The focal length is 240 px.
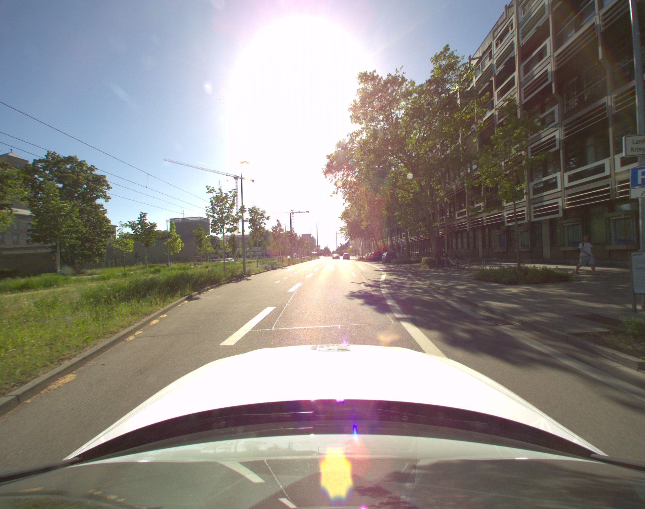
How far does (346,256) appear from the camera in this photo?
220 feet

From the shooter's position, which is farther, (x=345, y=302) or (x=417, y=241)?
(x=417, y=241)

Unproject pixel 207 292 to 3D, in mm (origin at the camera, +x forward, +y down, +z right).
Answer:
(10360, 1652, -5117)

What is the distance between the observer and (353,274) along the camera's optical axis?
1706cm

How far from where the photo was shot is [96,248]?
33.6 m

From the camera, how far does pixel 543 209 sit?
16.9 metres

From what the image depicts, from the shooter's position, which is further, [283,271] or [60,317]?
[283,271]

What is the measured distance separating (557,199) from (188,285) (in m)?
20.8

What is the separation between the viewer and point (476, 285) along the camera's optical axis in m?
9.63

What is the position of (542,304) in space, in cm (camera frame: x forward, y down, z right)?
(606, 128, 541)

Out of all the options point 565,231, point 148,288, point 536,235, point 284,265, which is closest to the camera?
point 148,288

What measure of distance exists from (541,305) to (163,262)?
64.3 metres

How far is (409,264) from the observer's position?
85.3ft

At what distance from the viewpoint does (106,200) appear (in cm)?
3624

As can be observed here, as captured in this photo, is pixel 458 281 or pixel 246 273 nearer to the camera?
pixel 458 281

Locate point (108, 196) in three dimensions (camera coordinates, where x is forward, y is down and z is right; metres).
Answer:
(35.55, -8.16, -32.20)

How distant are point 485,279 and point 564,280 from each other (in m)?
2.66

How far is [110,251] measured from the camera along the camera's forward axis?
42651 millimetres

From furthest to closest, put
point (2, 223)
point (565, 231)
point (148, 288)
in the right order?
point (2, 223) → point (565, 231) → point (148, 288)

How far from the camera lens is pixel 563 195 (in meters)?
14.3

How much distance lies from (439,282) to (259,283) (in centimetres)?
907

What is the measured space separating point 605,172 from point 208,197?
68.9 feet

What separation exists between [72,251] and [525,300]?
46365 millimetres
